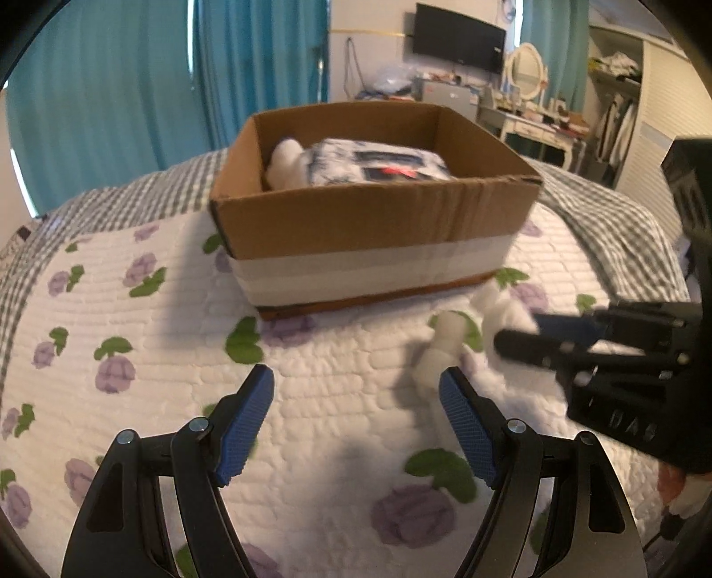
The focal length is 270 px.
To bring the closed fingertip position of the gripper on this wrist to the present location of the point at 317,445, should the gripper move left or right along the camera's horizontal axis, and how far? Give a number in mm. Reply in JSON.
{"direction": "left", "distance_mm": 22}

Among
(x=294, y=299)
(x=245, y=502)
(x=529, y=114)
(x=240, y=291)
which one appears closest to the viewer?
(x=245, y=502)

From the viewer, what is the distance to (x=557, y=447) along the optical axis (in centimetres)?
6.0

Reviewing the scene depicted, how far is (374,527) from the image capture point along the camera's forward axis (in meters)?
0.113

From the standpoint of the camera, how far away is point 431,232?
15.7 centimetres

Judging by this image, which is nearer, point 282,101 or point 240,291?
point 240,291

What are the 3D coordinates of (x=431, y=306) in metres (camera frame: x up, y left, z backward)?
(-0.006, -0.063, -0.214)

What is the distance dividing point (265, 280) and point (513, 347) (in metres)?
0.149

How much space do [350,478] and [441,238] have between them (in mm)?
154

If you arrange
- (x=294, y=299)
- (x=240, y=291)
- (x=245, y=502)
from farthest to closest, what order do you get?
(x=240, y=291) > (x=294, y=299) > (x=245, y=502)

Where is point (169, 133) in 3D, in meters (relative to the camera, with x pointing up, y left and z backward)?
(0.908, 1.009, -1.044)

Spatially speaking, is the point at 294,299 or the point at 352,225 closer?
the point at 352,225

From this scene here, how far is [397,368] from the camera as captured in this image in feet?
0.598

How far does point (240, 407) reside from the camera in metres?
0.084

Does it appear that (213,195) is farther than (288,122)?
No

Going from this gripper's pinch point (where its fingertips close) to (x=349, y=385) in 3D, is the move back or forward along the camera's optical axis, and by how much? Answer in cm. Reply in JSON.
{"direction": "forward", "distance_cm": 4.4}

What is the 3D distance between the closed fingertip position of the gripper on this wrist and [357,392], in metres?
0.049

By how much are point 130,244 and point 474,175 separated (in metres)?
0.399

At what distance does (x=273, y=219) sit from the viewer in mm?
131

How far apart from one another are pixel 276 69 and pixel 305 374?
80.42 inches

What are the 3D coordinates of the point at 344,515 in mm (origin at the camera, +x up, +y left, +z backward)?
(-122, 5, -119)

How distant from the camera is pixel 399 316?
0.209m

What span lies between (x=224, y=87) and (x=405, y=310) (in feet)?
6.814

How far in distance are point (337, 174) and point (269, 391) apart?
0.399 feet

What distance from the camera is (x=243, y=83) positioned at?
1.355 metres

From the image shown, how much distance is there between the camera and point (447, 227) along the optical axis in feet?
0.513

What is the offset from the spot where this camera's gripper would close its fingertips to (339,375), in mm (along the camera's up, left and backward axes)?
(-17, 9, -49)
